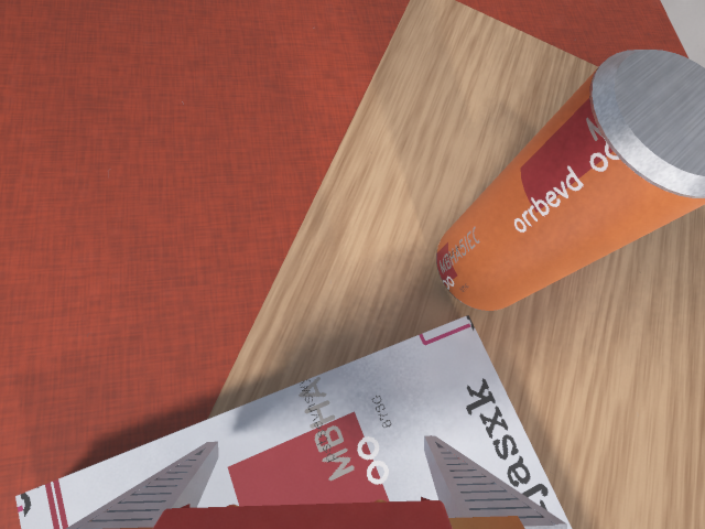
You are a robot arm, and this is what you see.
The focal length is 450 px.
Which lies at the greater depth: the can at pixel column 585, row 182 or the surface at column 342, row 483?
the surface at column 342, row 483
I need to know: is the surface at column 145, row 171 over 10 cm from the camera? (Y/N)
Y
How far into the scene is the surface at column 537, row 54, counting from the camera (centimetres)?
32.6 cm
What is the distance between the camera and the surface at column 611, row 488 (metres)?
0.225 m
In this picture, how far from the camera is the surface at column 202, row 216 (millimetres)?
235 mm
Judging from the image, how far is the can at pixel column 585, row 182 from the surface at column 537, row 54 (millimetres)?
233 mm
